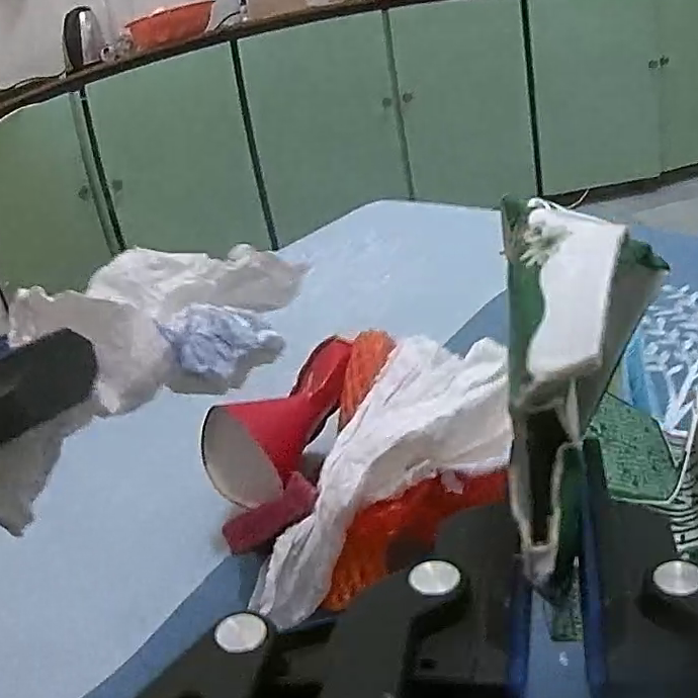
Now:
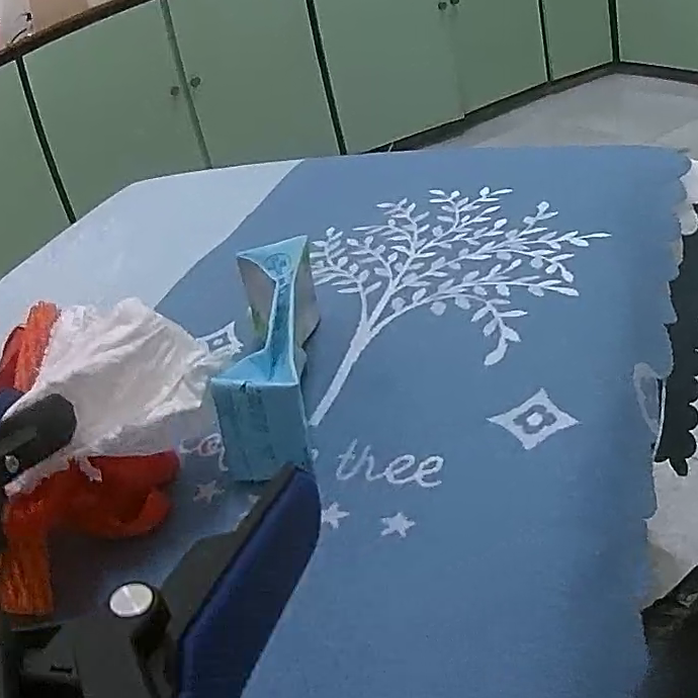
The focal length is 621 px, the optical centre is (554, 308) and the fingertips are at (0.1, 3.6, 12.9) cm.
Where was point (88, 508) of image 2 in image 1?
[434, 515]
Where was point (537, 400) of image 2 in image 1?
out of view
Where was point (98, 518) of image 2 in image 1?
[437, 524]
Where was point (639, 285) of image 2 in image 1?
out of view
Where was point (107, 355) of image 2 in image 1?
[480, 391]
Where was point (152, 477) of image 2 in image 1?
[496, 495]
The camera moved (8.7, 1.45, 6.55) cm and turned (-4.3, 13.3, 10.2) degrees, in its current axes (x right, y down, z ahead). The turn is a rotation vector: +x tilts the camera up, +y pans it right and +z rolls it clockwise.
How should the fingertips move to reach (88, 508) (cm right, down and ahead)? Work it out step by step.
In image 1: (434, 515)
Lens distortion: too large to triangulate
Depth ≈ 17.3 cm
Right of the camera ≈ -17.3 cm
Down from the camera ≈ 7.4 cm
From the fingertips = (right, down, depth) − fingertips = (-17.3, 7.4, 17.3) − (0.1, 3.6, 12.9) = (-17.4, 3.8, 4.4) cm
Between the fingers? no
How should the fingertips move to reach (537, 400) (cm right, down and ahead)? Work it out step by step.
In image 1: out of view, so can't triangulate
Depth ≈ 24.1 cm
Right of the camera = (x − centre x) × depth / focal length = (537 − 554) × 24.1 / 621 = -0.7 cm
Down from the camera = (y − centre y) × depth / focal length = (400 − 308) × 24.1 / 621 = 3.6 cm
From the fingertips = (right, down, depth) − fingertips = (-0.7, 3.6, 24.1) − (0.1, 3.6, 12.9) = (-0.8, 0.0, 11.2) cm
Between the fingers? no
